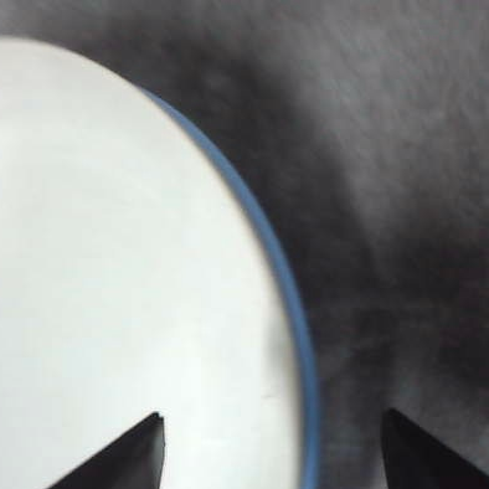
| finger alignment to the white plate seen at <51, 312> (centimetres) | 7.3 left, 0.1 up |
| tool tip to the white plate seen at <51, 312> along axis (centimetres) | 6.6 |
